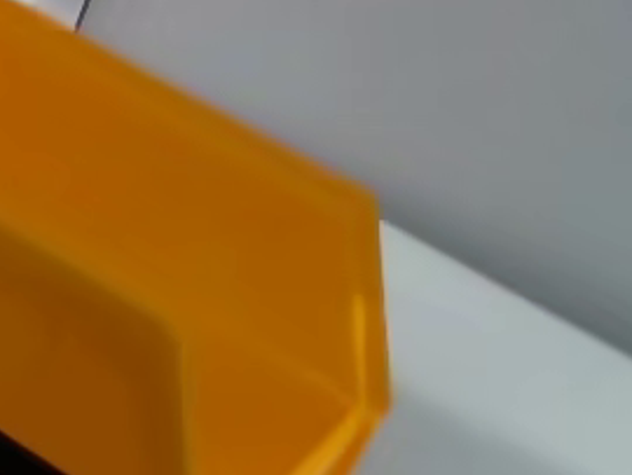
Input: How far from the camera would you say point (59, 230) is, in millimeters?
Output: 461 millimeters, roughly.
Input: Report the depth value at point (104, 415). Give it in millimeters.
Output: About 324 millimeters.
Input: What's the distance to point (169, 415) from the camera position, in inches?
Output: I'd estimate 12.4 inches.
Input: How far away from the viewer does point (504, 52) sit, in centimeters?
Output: Estimated at 75.0 centimeters.
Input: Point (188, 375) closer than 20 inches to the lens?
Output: Yes.
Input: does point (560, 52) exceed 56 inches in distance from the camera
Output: No.
